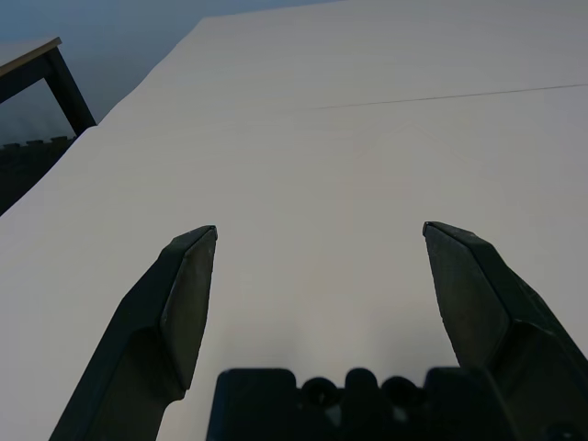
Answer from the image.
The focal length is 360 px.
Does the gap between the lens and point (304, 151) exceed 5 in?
Yep

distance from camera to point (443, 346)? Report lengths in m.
0.173

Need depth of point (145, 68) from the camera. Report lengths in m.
1.320

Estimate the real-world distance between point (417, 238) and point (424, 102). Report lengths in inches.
8.6

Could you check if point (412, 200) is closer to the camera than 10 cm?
Nope

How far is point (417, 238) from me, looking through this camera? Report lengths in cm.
23.3

